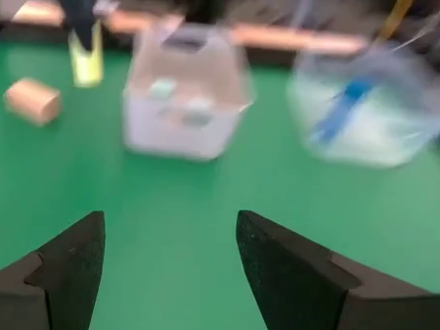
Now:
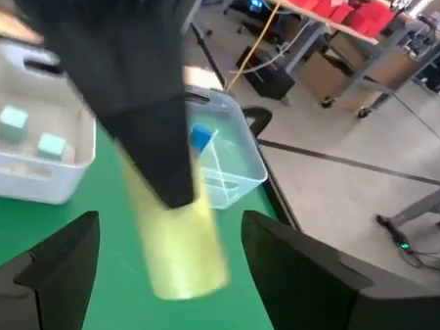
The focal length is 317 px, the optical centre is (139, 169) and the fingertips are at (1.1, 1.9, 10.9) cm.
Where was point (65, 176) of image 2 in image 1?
[221, 122]
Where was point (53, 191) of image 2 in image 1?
[207, 142]
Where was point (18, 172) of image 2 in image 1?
[176, 123]
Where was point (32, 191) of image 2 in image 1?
[188, 144]
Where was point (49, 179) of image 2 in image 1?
[206, 127]
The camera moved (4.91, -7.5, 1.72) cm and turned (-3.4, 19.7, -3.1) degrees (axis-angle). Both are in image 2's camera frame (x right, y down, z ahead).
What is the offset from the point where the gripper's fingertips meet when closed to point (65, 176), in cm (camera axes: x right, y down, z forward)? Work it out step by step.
Same point in image 1: (221, 122)
Lens distortion: small
With the camera's turn undone = (221, 122) rotated by (3.4, -19.7, 3.1) degrees = (113, 106)
Disparity in y = 106 - 176 = -70 px
Pixels from centre = 106 - 169 = -63 px
Depth = (focal length · move down - pixels from centre · move ahead) / disparity = (317 · (-7.5) - (-63) · 1.72) / (-70) = (-2377.5 - (-108.36)) / (-70) = -2269.14 / (-70) = 32.4 cm
Right of the camera = (x - centre x) · depth / focal length = (65 - 139) · 32.4 / 317 = -7.6 cm
Down from the camera = (y - centre y) · depth / focal length = (176 - 169) · 32.4 / 317 = 0.7 cm
From the fingertips = (right, down, depth) - fingertips = (-7.6, 0.7, 32.4) - (1.1, 1.9, 10.9) = (-8.7, -1.2, 21.5) cm
Between the fingers? no
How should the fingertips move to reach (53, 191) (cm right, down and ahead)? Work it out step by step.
Same point in image 1: (207, 142)
Lens distortion: small
With the camera's turn undone = (207, 142) rotated by (3.4, -19.7, 3.1) degrees = (99, 124)
Disparity in y = 124 - 191 = -67 px
Pixels from centre = 124 - 169 = -45 px
Depth = (focal length · move down - pixels from centre · move ahead) / disparity = (317 · (-7.5) - (-45) · 1.72) / (-67) = (-2377.5 - (-77.4)) / (-67) = -2300.1 / (-67) = 34.3 cm
Right of the camera = (x - centre x) · depth / focal length = (53 - 139) · 34.3 / 317 = -9.3 cm
Down from the camera = (y - centre y) · depth / focal length = (191 - 169) · 34.3 / 317 = 2.4 cm
From the fingertips = (right, down, depth) - fingertips = (-9.3, 2.4, 34.3) - (1.1, 1.9, 10.9) = (-10.4, 0.5, 23.4) cm
Between the fingers? no
